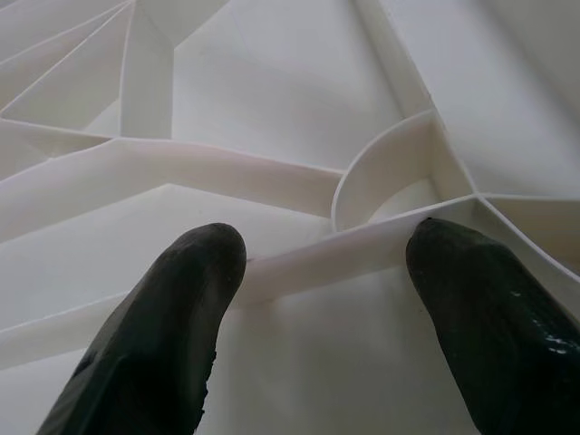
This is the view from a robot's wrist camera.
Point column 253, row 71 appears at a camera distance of 17.9cm.
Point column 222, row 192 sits 14.4cm from the camera.
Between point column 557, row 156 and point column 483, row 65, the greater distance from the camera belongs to point column 483, row 65.
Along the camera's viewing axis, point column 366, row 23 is 16.2cm out.
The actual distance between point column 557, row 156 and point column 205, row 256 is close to 10.1cm.
